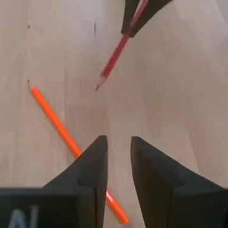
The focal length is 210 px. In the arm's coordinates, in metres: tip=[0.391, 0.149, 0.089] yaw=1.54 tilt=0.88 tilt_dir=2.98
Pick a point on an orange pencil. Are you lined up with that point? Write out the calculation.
Orange pencil: pixel (58, 126)
Going straight down, the gripper lands at: (96, 183)
Gap right in the image ≈ -0.041 m
Gap up in the image ≈ 0.053 m
Image right, in the arm's axes = (cos(yaw), sin(yaw)) = (cos(1.54), sin(1.54)) = (0.031, 1.000)
Image up, in the arm's axes = (-sin(yaw), cos(yaw)) = (-1.000, 0.031)
Move = gap right × image right + gap up × image up = -0.041 × (0.031, 1.000) + 0.053 × (-1.000, 0.031) = (-0.054, -0.039) m
Target = tip + move = (0.391, 0.149) + (-0.054, -0.039) = (0.337, 0.110) m
Length of the move = √((-0.054)² + (-0.039)²) = 0.067 m
Lined up (within 0.02 m)? 0.067 ≥ 0.02, so no
